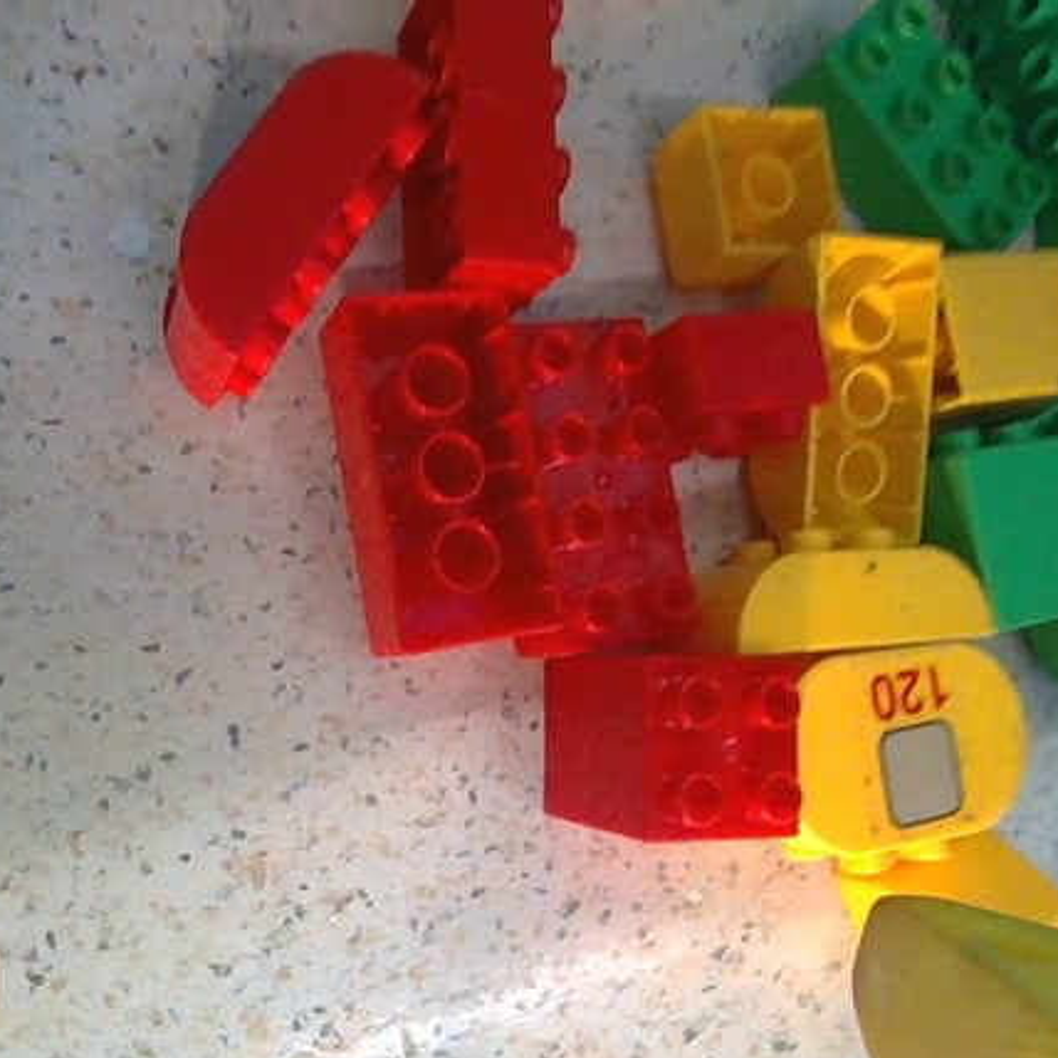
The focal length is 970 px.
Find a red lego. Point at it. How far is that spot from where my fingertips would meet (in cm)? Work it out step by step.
Where the fingertips would meet: pixel (418, 945), depth ≈ 9.3 cm
Red lego: pixel (292, 198), depth ≈ 15.6 cm
Ahead = object depth - fingertip depth = 15.6 - 9.3 = 6.3 cm
Right of the fingertips ≈ -2.0 cm
Down from the fingertips ≈ -9.8 cm
Straight-line distance = √(ahead² + right² + down²) = √(6.3² + (-2.0)² + (-9.8)²) = 11.8 cm
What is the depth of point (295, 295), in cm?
16.2
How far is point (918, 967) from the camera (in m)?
0.082
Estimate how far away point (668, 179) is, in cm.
21.0
